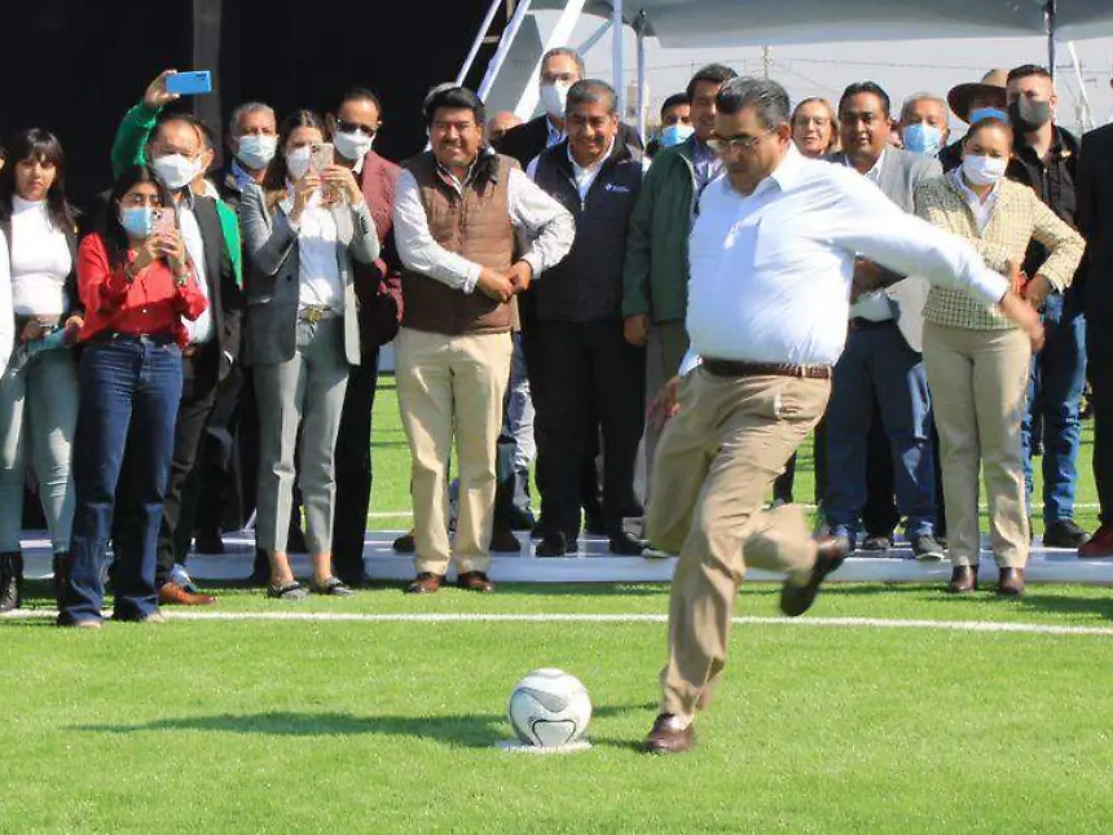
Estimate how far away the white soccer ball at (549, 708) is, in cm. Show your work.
Edges: (506, 708), (592, 708)
Physical span ≈ 25.0 cm
Span in the image = 592 − 506 = 86 px
Focal length ≈ 2700 px
Distance = focal length × physical span / span in the image = 2700 × 25.0 / 86 = 784.9 cm
